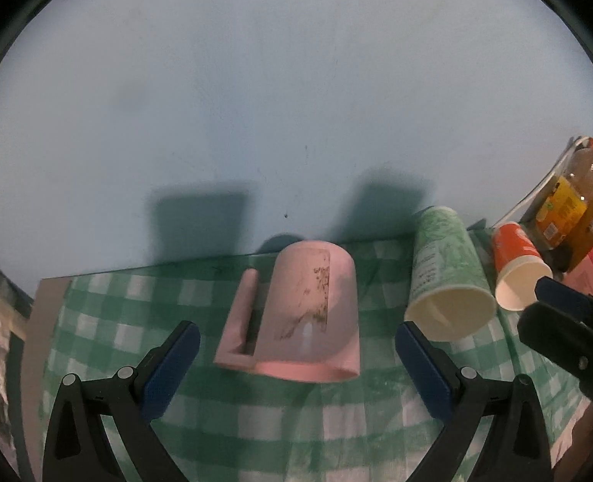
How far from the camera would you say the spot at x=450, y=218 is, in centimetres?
I'd estimate 20.8 cm.
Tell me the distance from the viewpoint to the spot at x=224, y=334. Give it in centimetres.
I'd say 17.1 cm.
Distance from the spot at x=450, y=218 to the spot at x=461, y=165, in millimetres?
~61 mm
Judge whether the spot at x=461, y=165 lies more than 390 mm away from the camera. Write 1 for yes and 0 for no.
0
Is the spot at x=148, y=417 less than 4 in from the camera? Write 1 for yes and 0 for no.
1
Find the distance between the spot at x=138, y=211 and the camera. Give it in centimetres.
The camera is 17.8 cm from the spot at x=138, y=211.
